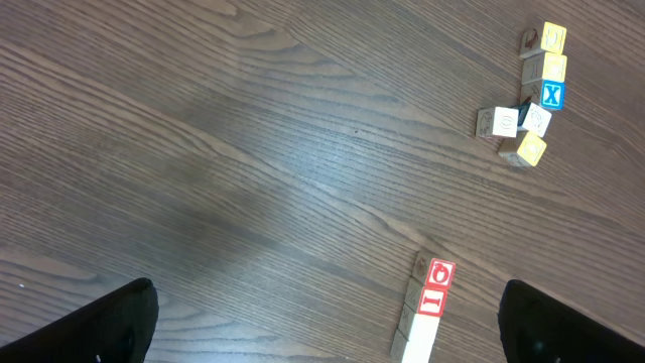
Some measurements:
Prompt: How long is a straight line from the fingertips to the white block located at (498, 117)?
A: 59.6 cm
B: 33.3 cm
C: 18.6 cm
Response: B

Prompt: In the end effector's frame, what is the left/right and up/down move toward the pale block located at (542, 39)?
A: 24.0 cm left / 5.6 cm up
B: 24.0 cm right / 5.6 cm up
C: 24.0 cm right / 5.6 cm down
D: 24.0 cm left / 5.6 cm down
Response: B

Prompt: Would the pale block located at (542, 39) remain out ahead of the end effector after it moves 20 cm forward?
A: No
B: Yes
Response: B

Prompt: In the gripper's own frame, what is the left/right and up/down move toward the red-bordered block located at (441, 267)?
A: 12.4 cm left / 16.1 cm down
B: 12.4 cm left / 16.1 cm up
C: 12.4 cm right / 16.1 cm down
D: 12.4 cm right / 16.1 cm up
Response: C

